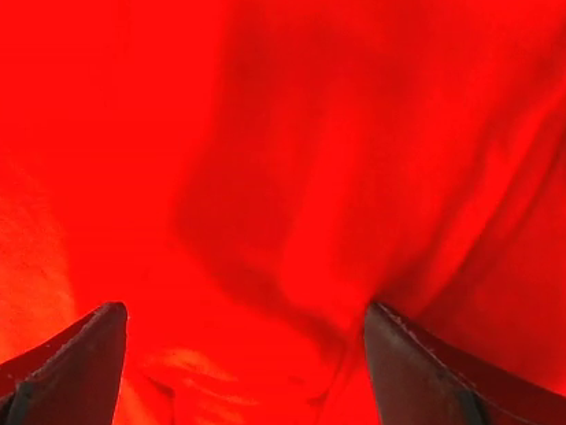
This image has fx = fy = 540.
range to the point at x=395, y=316: 5 in.
distance from camera to the point at x=8, y=172: 6 in.
depth reading for the point at x=420, y=26: 5 in.
range to the point at x=276, y=311: 6 in.
3D distance between the point at x=284, y=376 and the point at x=539, y=117: 4 in.
